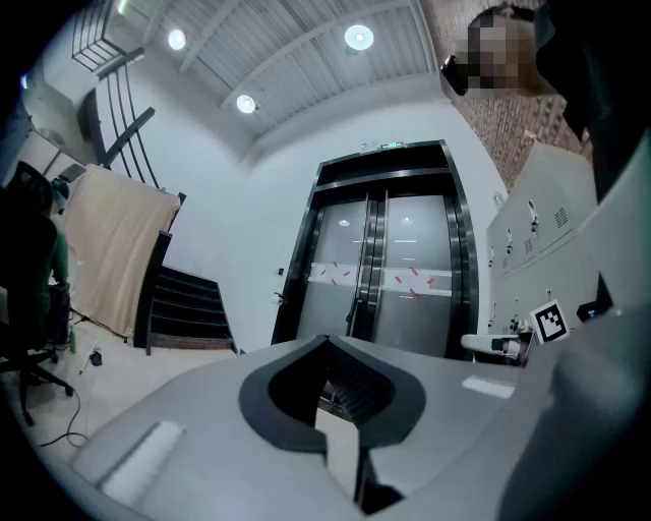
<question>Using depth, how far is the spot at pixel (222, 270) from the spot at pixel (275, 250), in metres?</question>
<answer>Around 1.63 m.</answer>
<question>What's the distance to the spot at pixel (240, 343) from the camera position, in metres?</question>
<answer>Maybe 1.95 m.</answer>
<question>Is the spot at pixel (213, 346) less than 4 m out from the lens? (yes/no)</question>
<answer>yes</answer>
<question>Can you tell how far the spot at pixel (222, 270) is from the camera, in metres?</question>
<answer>The camera is 2.90 m from the spot at pixel (222, 270).</answer>
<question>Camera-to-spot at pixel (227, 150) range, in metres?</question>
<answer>I'd estimate 3.61 m.</answer>
